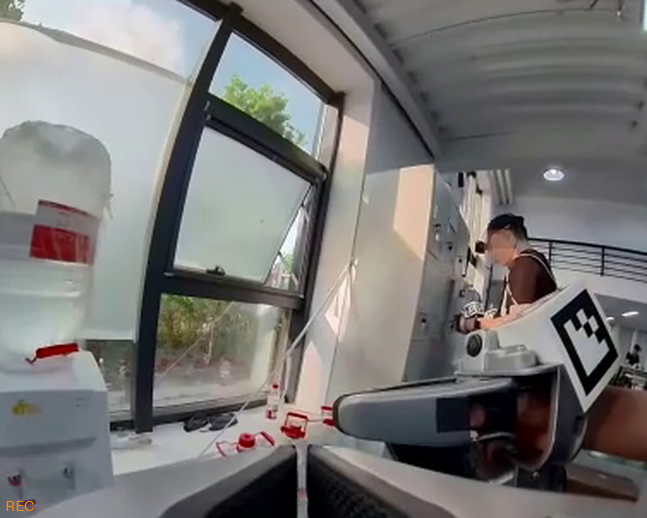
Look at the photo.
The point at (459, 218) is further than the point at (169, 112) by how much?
approximately 28 in
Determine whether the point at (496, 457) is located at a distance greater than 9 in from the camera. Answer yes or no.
no
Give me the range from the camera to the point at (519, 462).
approximately 4 in
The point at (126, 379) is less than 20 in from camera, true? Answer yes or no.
no
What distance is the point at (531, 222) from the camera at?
approximately 212 in
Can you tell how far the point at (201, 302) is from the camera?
approximately 48 in
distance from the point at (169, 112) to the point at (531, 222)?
approximately 276 in
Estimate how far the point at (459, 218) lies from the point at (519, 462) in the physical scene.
approximately 74 in
